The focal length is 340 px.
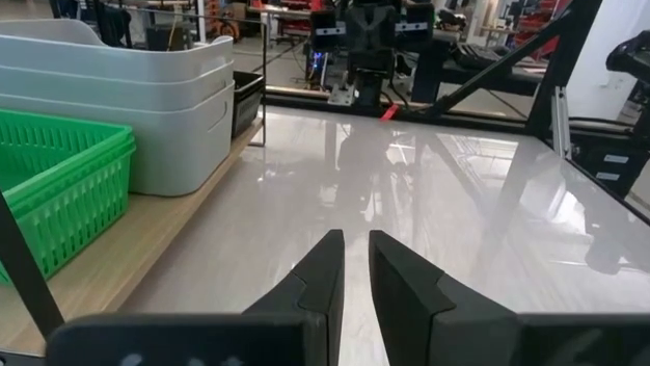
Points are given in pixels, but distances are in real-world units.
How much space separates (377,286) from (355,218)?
0.23 metres

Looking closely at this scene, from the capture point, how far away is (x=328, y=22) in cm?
52.3

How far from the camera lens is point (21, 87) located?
0.903ft

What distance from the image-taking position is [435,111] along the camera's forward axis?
2.170 ft

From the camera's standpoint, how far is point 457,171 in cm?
43.0

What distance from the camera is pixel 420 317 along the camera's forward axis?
2.53 inches

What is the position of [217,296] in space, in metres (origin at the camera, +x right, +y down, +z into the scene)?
(-0.074, 0.079, 0.231)

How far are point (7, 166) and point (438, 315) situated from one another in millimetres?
386

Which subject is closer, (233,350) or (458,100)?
(233,350)

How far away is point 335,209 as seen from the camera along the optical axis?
1.090 ft

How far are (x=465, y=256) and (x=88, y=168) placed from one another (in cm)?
29.7

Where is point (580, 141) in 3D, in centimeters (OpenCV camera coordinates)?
(53.0, -8.5, 68.8)

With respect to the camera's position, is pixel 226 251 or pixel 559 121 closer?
pixel 226 251

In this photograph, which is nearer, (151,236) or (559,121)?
(151,236)

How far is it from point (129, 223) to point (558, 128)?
0.70 m

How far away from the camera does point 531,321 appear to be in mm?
35

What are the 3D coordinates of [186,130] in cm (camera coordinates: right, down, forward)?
(-12.0, -4.5, 29.2)

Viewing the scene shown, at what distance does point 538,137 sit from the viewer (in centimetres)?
66.7

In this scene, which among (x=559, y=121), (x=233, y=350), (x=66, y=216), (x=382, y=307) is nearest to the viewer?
(x=233, y=350)

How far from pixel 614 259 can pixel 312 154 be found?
32.5cm

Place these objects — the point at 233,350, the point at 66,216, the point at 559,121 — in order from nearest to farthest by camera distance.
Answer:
the point at 233,350 < the point at 66,216 < the point at 559,121

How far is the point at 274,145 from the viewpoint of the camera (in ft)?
1.46

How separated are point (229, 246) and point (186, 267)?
0.04m
